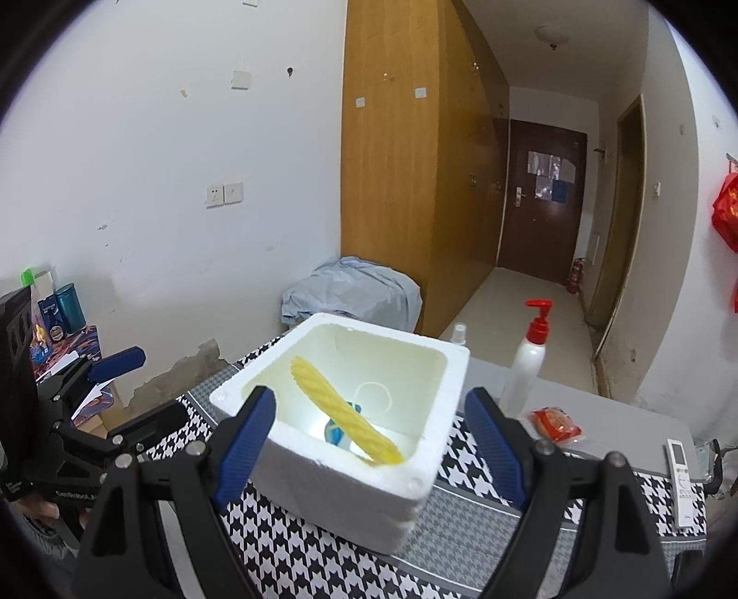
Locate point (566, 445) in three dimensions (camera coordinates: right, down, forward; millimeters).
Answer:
(295, 197, 313)

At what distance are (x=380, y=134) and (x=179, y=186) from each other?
3.345ft

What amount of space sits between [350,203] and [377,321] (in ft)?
2.42

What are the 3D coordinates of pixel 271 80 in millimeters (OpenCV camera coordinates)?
(-449, -1070, 903)

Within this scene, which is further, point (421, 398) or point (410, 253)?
point (410, 253)

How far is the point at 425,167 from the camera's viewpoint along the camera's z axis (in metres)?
1.23

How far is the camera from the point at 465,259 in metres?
2.04

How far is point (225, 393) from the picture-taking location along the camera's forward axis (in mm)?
202

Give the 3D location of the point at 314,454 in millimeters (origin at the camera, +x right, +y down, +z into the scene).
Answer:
(-35, 88, 160)

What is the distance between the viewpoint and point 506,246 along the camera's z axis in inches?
132.84

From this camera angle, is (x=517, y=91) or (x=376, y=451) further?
(x=517, y=91)

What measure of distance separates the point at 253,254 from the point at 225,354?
0.49m

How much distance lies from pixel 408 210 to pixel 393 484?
1398mm

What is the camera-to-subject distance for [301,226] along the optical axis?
1.40 m

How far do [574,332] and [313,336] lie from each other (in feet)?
8.39

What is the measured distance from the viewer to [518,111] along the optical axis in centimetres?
253.2

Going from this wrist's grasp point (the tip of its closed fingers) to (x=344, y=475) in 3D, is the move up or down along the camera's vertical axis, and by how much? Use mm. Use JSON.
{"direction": "down", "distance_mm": 60}

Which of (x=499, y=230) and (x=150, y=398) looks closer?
(x=150, y=398)

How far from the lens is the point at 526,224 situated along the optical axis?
122.24 inches

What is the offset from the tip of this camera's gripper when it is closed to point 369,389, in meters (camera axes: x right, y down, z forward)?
(-0.001, 0.052, 0.196)

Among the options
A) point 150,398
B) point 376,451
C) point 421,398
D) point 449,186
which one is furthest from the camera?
point 449,186

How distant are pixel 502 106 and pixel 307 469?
11.643 ft

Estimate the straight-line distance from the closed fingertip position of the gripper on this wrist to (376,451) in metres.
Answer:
0.05

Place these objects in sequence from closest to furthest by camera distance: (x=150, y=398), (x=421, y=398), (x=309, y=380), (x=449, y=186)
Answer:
(x=309, y=380), (x=421, y=398), (x=150, y=398), (x=449, y=186)

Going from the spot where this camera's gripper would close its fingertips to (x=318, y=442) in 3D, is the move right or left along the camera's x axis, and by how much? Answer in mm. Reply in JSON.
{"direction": "left", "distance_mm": 34}

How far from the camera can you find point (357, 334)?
11.94 inches

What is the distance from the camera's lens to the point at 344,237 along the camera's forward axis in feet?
5.51
